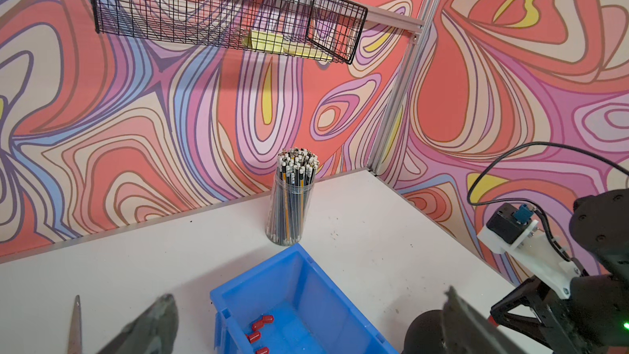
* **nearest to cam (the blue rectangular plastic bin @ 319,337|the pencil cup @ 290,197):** The blue rectangular plastic bin
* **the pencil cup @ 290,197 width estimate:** 7.3cm
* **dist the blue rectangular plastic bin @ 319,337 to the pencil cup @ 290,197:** 22.4cm
